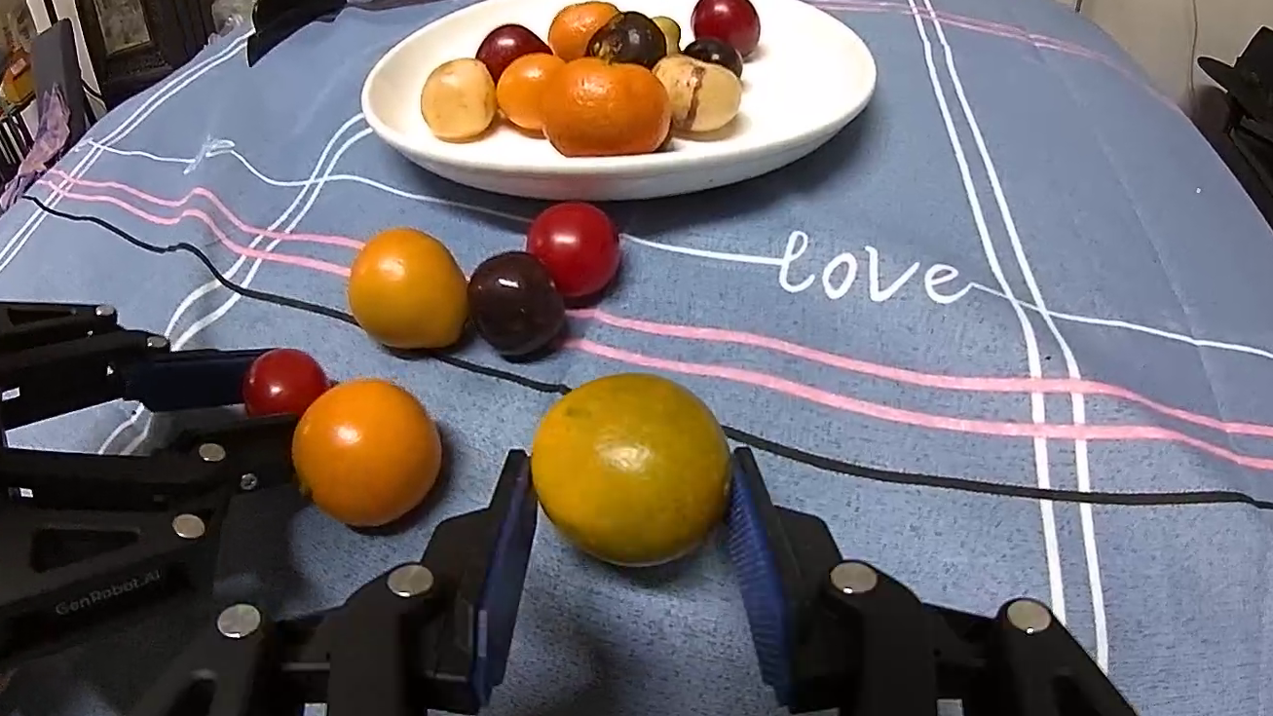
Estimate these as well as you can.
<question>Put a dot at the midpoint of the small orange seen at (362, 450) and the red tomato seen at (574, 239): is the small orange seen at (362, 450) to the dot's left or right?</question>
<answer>left</answer>
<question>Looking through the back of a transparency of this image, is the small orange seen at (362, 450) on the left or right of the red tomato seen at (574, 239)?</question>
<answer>right</answer>
